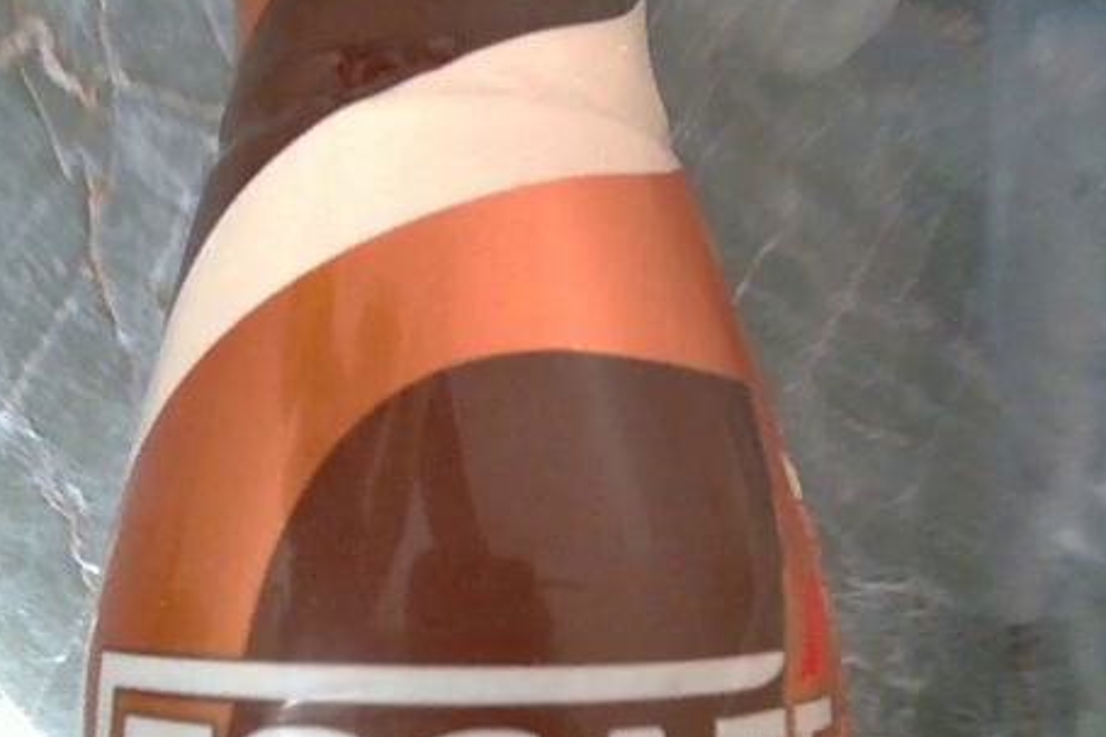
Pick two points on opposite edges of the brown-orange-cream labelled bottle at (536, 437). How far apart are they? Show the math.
Actual size ≈ 4.1 cm
Edges: (139, 437), (776, 437)
Apparent size = 776 − 139 = 637 px
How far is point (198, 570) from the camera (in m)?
0.054
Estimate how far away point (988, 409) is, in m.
0.143
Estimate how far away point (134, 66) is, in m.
0.134
